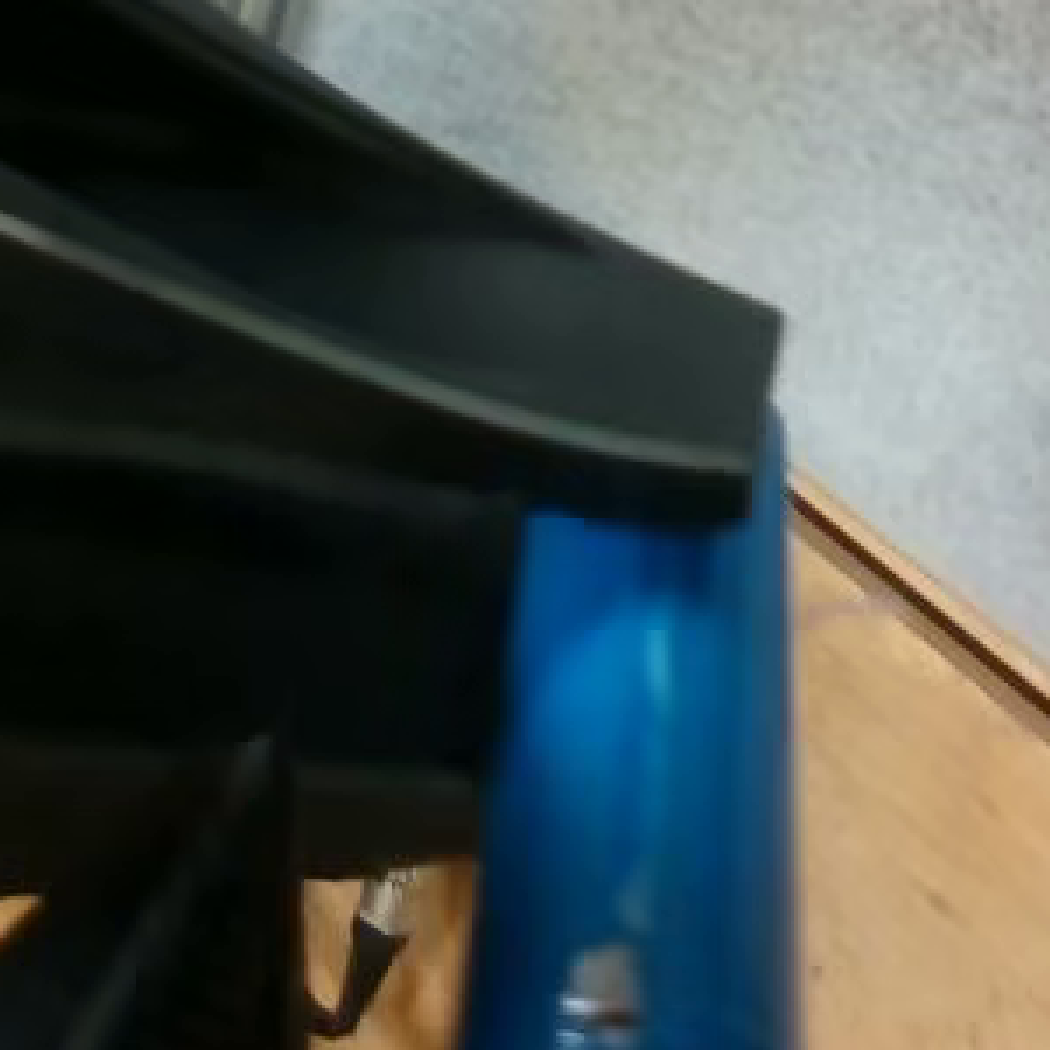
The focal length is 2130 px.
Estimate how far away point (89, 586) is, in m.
0.150
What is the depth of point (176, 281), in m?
0.126
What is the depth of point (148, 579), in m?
0.151
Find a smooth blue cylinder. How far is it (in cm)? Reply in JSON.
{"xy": [635, 911], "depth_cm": 10.8}
